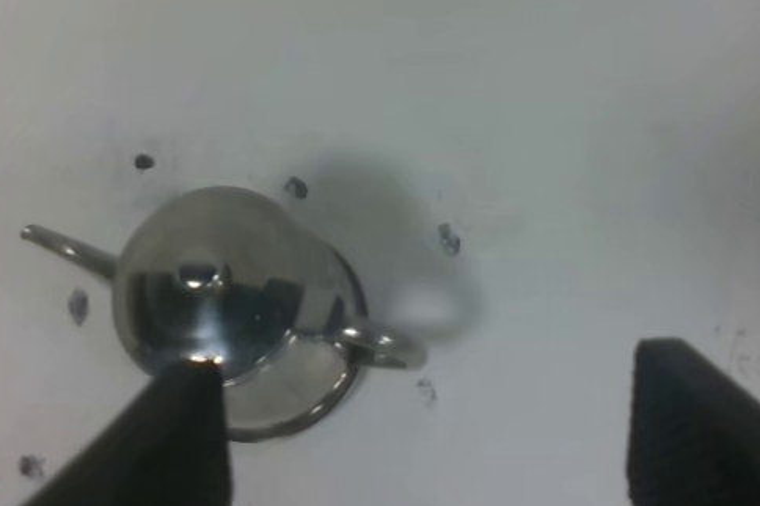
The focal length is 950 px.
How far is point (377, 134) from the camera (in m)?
0.451
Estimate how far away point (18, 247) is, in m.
0.448
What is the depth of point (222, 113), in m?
0.463
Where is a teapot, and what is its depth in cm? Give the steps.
Pixel: (219, 299)
Edge pixels: (143, 369), (300, 225)
Apparent size = √((300 - 143)² + (369 - 225)²) = 213 px
Physical size ≈ 7.2 cm
Depth = focal length · physical size / apparent size = 950 · 7.2 / 213 = 32.1 cm
